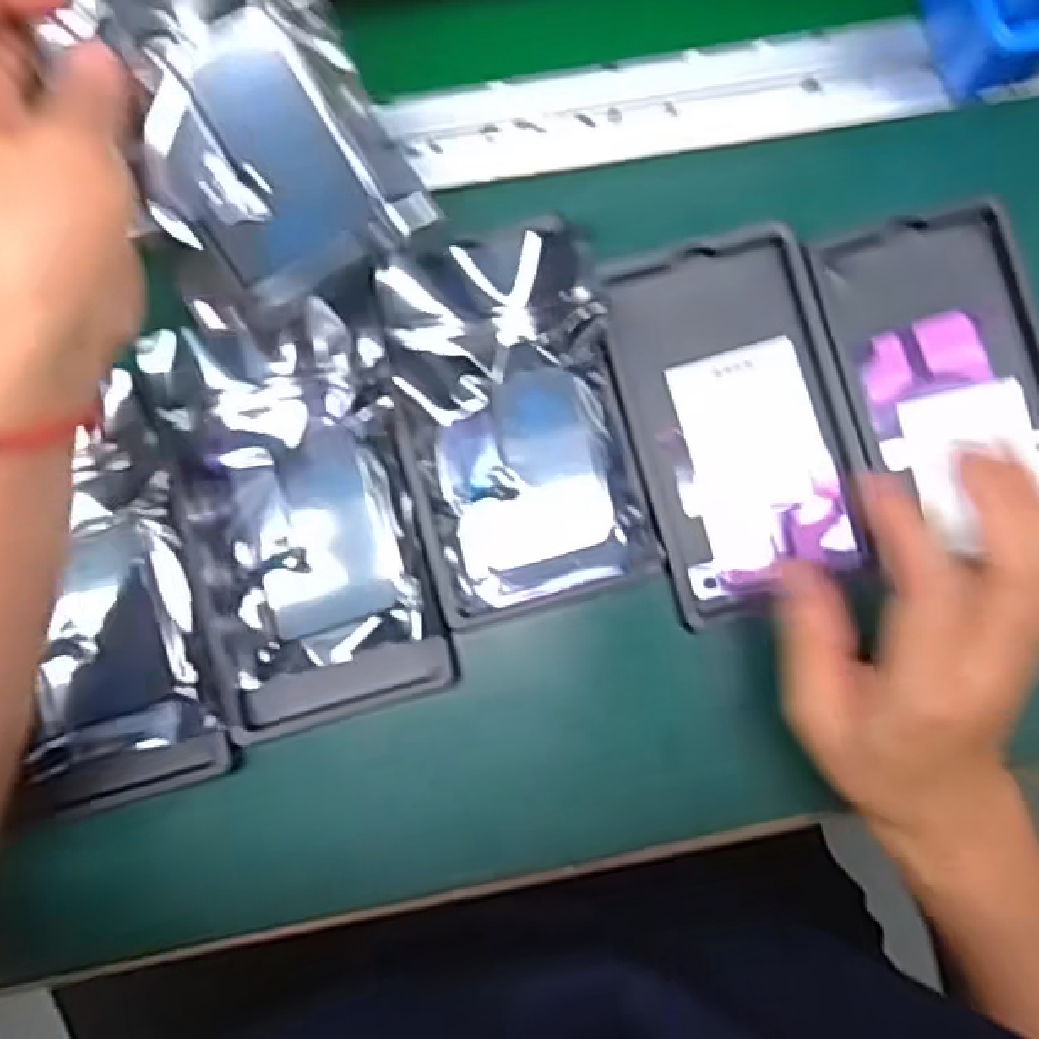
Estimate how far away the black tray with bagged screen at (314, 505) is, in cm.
40.8
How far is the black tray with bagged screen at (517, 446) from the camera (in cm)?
42.1
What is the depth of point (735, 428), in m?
0.42
